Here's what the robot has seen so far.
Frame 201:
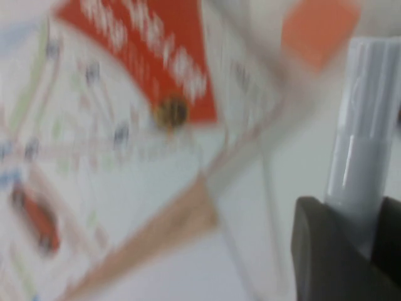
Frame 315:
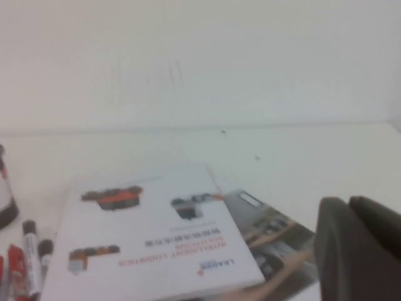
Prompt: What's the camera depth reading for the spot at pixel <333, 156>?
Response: 24.9 inches

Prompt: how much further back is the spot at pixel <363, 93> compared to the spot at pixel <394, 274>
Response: 26.6 inches

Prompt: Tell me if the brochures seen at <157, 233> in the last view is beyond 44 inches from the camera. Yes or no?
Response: No

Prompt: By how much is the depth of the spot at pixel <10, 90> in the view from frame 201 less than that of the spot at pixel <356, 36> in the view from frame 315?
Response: 14.6 inches

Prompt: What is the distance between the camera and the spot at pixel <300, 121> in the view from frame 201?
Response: 11.3 inches

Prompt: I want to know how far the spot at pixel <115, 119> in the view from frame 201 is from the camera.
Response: 12.1 inches

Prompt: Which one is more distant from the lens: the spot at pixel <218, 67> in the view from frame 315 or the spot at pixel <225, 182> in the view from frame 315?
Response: The spot at pixel <218, 67> in the view from frame 315

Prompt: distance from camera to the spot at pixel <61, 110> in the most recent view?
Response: 31.0 inches

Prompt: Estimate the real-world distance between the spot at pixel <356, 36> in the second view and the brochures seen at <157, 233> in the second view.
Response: 20.5 inches

